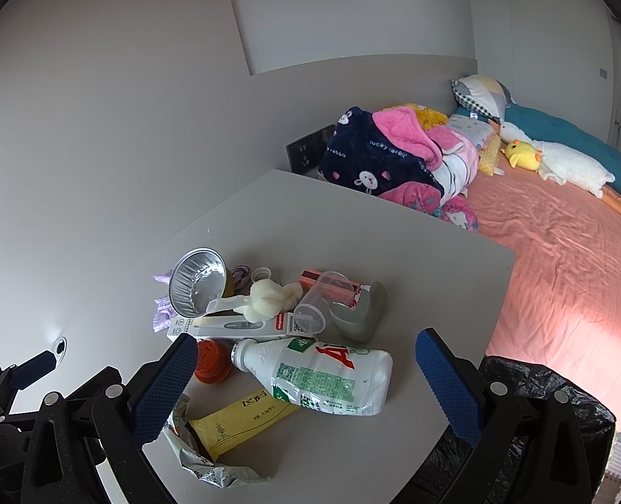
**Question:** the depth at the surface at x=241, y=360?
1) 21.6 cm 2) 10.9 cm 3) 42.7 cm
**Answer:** 1

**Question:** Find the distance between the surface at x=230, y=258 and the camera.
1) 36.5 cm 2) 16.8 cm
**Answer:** 1

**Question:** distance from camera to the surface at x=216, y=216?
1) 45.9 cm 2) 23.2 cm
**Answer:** 1

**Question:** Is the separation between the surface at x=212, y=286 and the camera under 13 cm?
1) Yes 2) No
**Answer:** 2

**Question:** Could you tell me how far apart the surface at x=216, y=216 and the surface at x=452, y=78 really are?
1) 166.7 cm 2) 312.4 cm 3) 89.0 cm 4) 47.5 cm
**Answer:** 1

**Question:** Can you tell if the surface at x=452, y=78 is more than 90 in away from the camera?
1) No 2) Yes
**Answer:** 1

